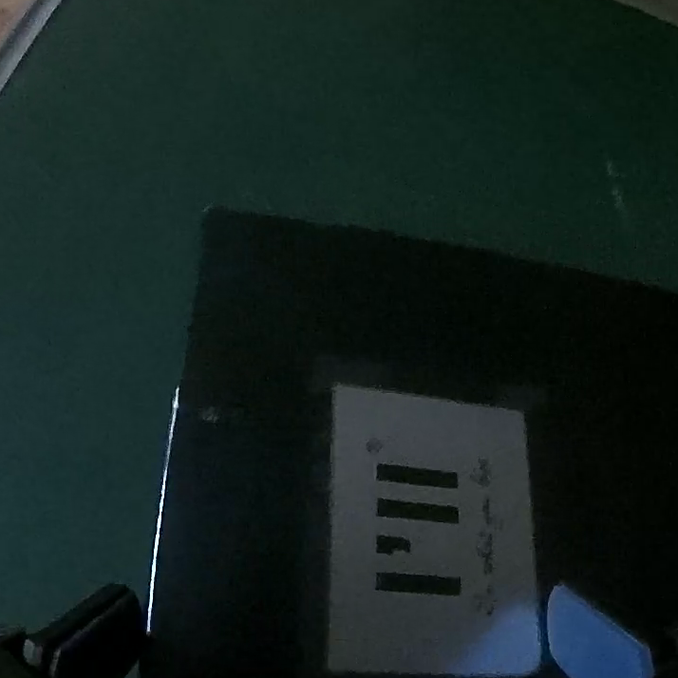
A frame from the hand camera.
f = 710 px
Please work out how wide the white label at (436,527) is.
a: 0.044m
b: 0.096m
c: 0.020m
a
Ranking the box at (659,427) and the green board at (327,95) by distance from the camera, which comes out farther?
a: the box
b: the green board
b
